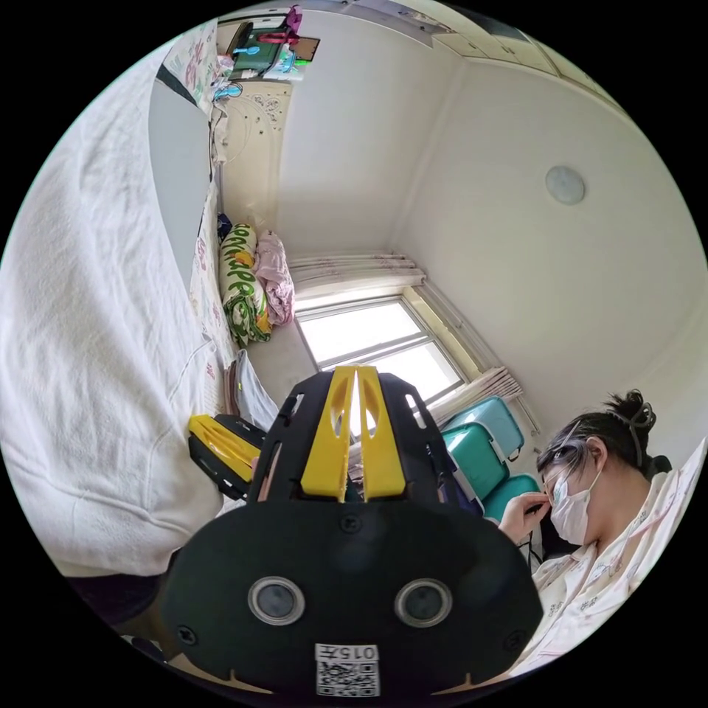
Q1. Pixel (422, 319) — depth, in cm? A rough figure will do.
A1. 328

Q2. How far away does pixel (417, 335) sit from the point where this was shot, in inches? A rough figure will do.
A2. 120

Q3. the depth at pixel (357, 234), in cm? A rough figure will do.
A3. 320

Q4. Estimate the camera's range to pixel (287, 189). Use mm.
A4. 2028

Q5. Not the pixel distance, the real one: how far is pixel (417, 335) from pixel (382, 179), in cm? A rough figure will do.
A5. 257

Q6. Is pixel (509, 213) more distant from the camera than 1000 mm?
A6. yep

